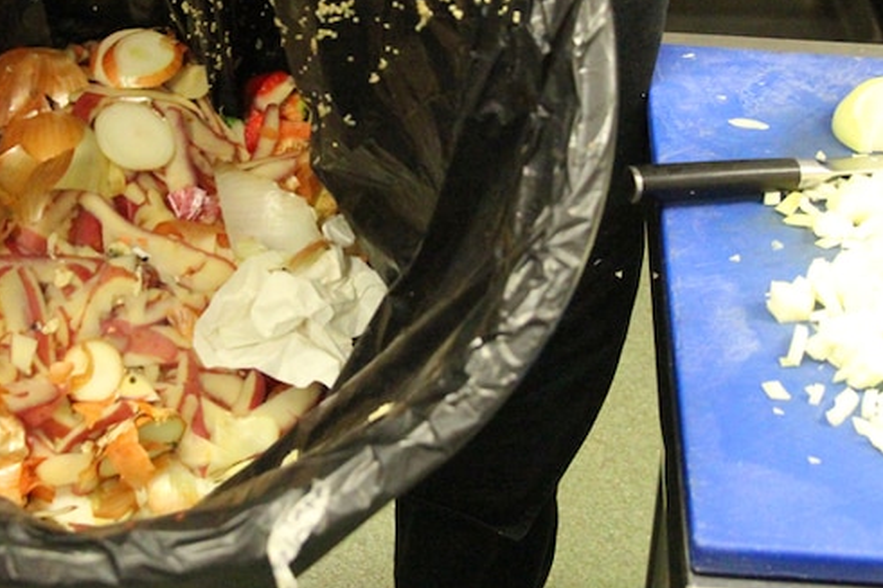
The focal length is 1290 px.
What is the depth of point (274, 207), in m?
0.81
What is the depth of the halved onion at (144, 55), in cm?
83.0
